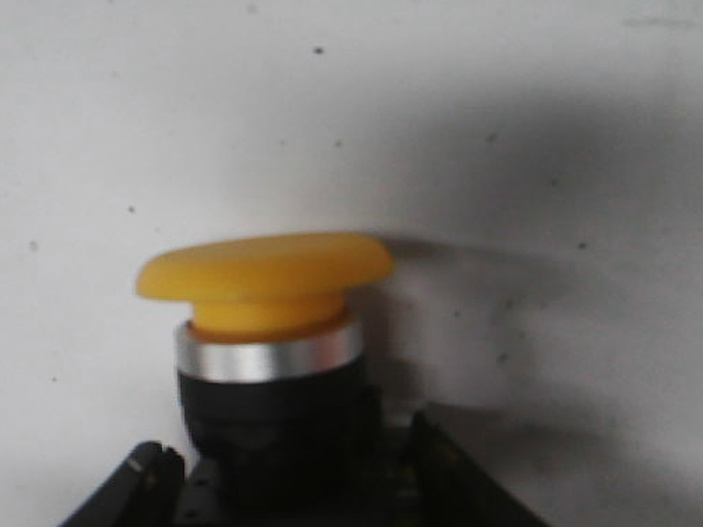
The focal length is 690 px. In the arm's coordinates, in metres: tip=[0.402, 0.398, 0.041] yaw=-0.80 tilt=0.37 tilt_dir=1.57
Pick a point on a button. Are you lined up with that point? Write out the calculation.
Button: at (267, 348)
Going straight down, the gripper lands at: (296, 490)
Offset right in the image ≈ 0.002 m
Offset up in the image ≈ 0.028 m
Image right, in the arm's axes = (cos(yaw), sin(yaw)) = (cos(-0.80), sin(-0.80)) = (0.697, -0.717)
Image up, in the arm's axes = (-sin(yaw), cos(yaw)) = (0.717, 0.697)
Move = offset right · image right + offset up · image up = 0.002 · (0.697, -0.717) + 0.028 · (0.717, 0.697) = (0.021, 0.018) m
Target = tip + move = (0.402, 0.398) + (0.021, 0.018) = (0.423, 0.416) m
Distance to move = √(0.021² + 0.018²) = 0.028 m
Lined up (within 0.02 m)? 0.028 ≥ 0.02, so no
